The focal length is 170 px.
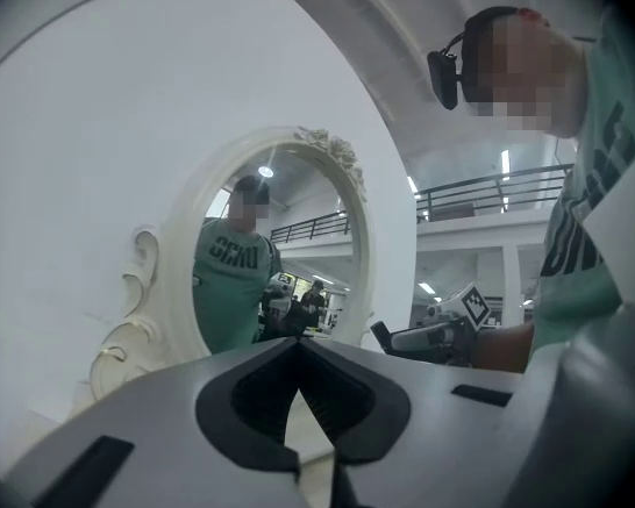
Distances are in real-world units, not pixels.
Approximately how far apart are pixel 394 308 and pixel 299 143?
26.83 inches

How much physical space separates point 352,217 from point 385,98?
4263 millimetres

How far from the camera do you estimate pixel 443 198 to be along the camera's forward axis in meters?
2.84

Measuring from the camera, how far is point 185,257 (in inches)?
7.66

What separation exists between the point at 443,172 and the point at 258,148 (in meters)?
4.05

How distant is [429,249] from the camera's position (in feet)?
8.16

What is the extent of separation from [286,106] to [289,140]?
132 mm

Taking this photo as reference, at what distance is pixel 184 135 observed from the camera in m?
0.21

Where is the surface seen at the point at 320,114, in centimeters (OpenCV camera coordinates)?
(1.5, -39.6, 42.1)

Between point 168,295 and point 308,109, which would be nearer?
point 168,295

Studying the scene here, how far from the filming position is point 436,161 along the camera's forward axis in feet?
9.86

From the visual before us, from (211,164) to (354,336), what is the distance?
511 millimetres

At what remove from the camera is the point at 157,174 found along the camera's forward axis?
185 mm

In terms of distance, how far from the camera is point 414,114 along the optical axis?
2.82 metres

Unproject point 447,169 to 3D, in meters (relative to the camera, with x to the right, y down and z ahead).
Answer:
(2.609, -1.668, 2.906)

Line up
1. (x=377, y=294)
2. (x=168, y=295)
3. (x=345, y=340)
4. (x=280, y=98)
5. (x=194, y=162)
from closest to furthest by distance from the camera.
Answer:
(x=168, y=295) < (x=194, y=162) < (x=280, y=98) < (x=345, y=340) < (x=377, y=294)

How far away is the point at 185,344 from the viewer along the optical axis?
19.0 cm

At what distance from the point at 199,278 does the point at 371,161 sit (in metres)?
0.67

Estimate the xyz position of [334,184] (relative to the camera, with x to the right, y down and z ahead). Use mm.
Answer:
(46, -185, 446)

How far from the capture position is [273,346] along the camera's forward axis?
93 millimetres

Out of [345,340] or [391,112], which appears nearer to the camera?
[345,340]

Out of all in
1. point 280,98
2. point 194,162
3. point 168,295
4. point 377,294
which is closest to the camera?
point 168,295
